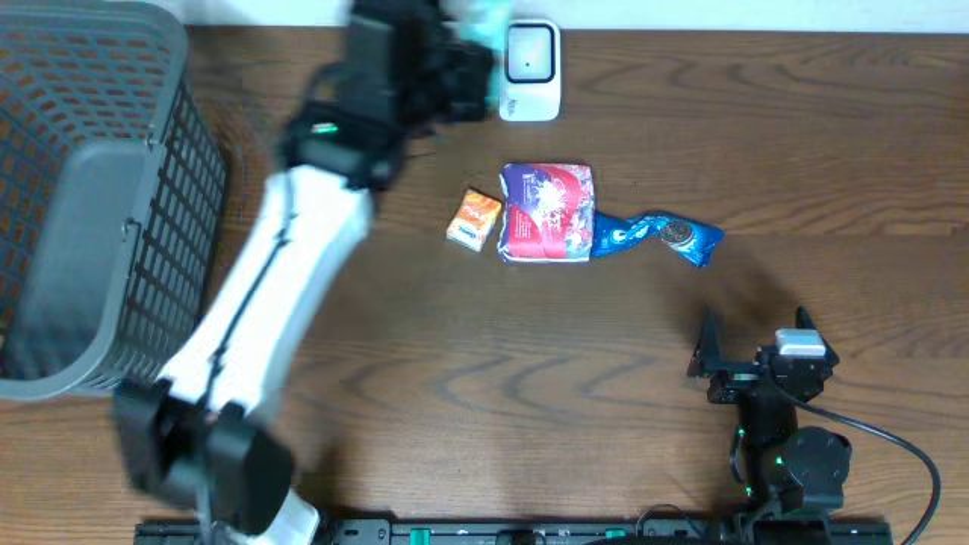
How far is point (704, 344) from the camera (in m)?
0.719
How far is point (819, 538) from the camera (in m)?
0.635
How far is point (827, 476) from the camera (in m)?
0.589
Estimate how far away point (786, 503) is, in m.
0.619
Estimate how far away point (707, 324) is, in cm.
74.0
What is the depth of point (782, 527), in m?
0.648
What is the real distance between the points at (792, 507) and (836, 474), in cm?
4.8
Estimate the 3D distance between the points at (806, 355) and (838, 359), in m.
0.055
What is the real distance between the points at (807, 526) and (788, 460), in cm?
10.5
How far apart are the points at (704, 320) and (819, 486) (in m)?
0.219
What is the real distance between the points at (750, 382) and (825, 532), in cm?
15.0
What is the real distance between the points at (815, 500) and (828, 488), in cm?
1.6
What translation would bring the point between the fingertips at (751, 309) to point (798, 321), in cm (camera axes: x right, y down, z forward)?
4.9, 1.3, -0.7
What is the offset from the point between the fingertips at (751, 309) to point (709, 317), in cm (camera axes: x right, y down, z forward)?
-5.3, 0.7, -1.7
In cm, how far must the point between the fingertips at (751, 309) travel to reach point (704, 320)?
5.6
